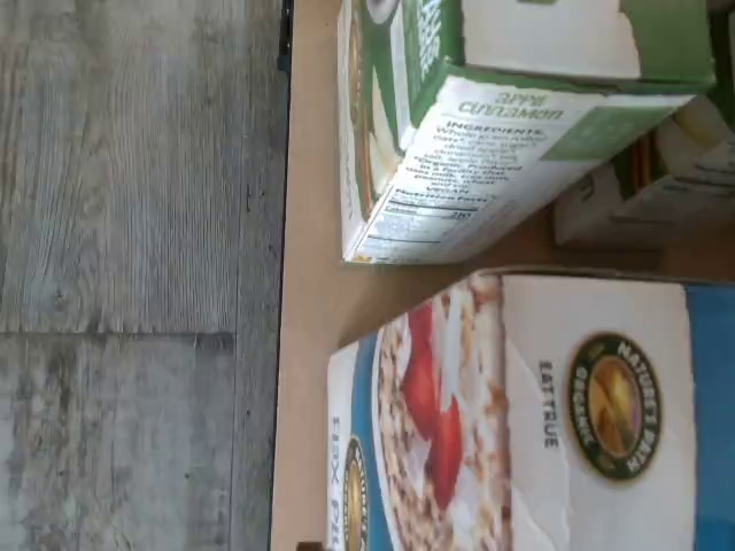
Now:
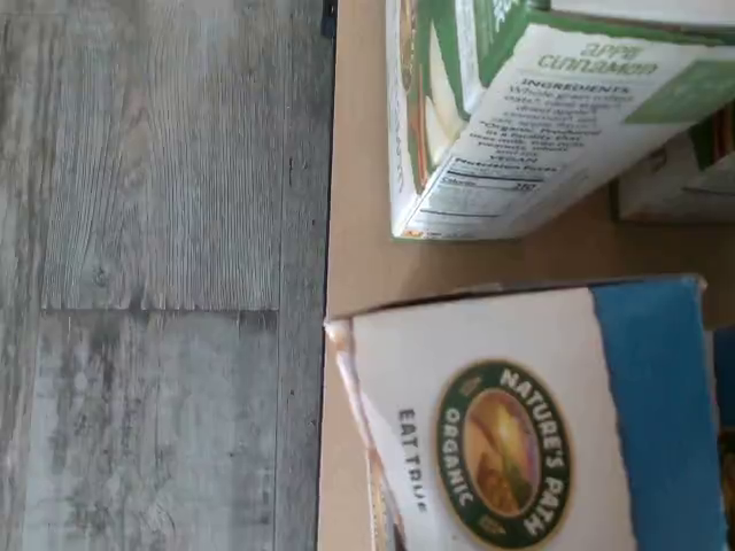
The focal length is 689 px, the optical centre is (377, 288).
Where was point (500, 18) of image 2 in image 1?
[424, 69]
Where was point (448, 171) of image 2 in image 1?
[390, 201]
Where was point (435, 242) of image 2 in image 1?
[384, 266]
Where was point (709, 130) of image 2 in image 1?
[629, 163]
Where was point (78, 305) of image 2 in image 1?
[36, 329]
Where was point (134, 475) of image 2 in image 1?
[91, 497]
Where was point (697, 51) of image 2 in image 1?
[595, 99]
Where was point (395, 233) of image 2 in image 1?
[346, 258]
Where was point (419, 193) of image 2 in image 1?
[366, 220]
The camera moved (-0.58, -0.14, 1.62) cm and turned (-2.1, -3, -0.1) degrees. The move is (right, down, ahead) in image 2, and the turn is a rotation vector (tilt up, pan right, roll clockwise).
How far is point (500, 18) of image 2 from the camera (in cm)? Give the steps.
In image 1: (424, 69)
Lens distortion: small
Corrected for the turn = (424, 69) rotated by (2.1, 3, 0.1) degrees = (462, 40)
Parallax in x = 462 - 500 = -38 px
Pixels from centre = 462 - 377 = 85 px
Depth = (focal length * move right - pixels from centre * move ahead) / parallax = (689 * (-0.58) - 85 * 1.62) / (-38) = (-399.62 - 137.7) / (-38) = -537.32 / (-38) = 14.1 cm
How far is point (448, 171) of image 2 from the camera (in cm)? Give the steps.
In image 1: (390, 201)
Lens distortion: small
Corrected for the turn = (390, 201) rotated by (2.1, 3, 0.1) degrees = (427, 175)
Parallax in x = 427 - 448 = -21 px
Pixels from centre = 427 - 377 = 50 px
Depth = (focal length * move right - pixels from centre * move ahead) / parallax = (689 * (-0.58) - 50 * 1.62) / (-21) = (-399.62 - 81) / (-21) = -480.62 / (-21) = 22.9 cm
